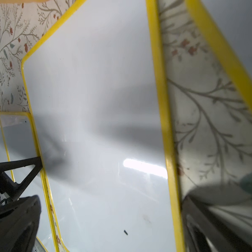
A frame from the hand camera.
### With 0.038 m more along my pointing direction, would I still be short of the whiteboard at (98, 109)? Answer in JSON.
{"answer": true}

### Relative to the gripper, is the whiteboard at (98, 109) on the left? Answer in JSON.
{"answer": true}

